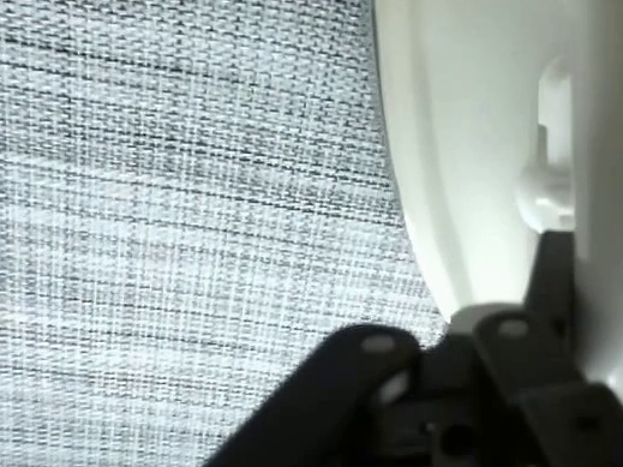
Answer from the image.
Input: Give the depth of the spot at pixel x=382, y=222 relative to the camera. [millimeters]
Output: 278 mm
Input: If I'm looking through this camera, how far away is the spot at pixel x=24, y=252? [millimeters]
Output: 300 mm
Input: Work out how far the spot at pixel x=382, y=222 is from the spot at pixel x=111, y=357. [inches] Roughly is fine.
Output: 4 in
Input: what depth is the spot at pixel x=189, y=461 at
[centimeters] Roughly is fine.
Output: 36 cm
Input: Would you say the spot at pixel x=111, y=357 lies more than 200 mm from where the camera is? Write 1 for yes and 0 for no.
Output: 1
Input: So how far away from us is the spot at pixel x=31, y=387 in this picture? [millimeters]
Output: 340 mm
